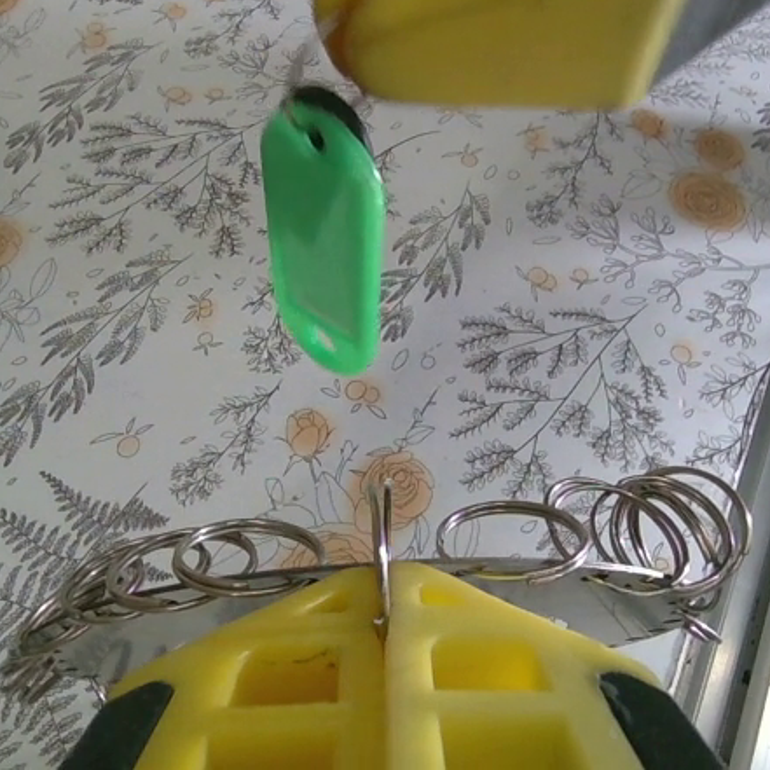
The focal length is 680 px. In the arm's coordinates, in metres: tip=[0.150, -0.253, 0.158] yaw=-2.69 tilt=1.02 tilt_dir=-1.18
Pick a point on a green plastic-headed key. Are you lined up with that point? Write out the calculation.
Green plastic-headed key: pixel (323, 229)
Going straight down, the gripper lands at: (344, 704)
Offset right in the image ≈ -0.010 m
Offset up in the image ≈ 0.045 m
Image right, in the arm's axes = (cos(yaw), sin(yaw)) = (cos(-2.69), sin(-2.69)) = (-0.900, -0.436)
Image up, in the arm's axes = (-sin(yaw), cos(yaw)) = (0.436, -0.900)
Move = offset right · image right + offset up · image up = -0.010 · (-0.900, -0.436) + 0.045 · (0.436, -0.900) = (0.029, -0.036) m
New position = tip + move = (0.150, -0.253) + (0.029, -0.036) = (0.179, -0.289) m
Length of the move = √(0.029² + (-0.036)²) = 0.046 m
Lined up (within 0.02 m)? 0.046 ≥ 0.02, so no
